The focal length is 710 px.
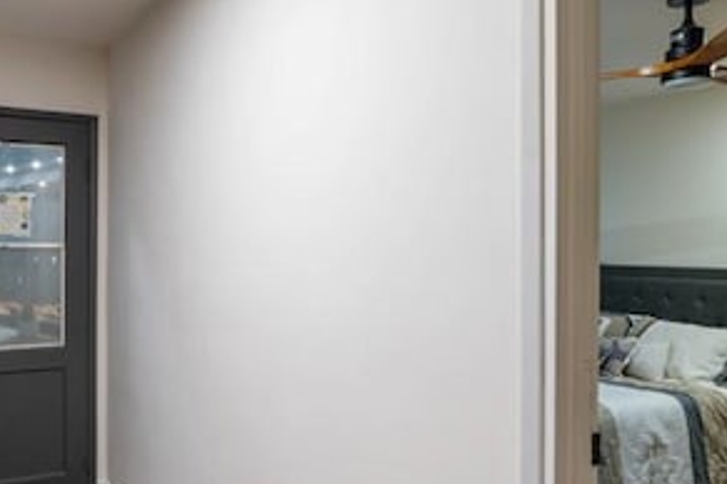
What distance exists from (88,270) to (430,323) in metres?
2.59

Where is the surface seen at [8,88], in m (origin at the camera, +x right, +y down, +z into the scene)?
(-1.78, -0.77, 3.33)

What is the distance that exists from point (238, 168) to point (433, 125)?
3.26 ft

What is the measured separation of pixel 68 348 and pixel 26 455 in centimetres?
57

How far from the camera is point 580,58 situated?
129 cm

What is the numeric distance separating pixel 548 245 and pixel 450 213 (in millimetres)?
256

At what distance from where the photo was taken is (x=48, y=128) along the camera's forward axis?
11.3 feet

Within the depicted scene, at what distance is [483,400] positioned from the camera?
138cm

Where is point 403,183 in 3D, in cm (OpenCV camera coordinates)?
(8, -13, 160)

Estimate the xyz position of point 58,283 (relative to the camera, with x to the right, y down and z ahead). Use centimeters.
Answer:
(-160, 22, 349)

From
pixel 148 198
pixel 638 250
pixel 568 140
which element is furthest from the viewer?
pixel 638 250

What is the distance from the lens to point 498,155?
53.4 inches

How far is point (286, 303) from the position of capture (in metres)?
2.06

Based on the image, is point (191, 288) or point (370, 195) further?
point (191, 288)

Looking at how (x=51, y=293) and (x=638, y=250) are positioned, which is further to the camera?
(x=638, y=250)

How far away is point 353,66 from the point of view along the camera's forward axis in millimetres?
1773

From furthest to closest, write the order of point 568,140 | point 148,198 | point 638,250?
point 638,250
point 148,198
point 568,140

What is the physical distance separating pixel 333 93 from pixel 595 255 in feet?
2.76

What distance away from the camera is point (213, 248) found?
250 cm

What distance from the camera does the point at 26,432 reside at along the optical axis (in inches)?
133

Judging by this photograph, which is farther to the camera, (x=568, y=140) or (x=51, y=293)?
(x=51, y=293)

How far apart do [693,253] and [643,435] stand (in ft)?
6.03

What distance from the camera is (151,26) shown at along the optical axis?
3.06 meters
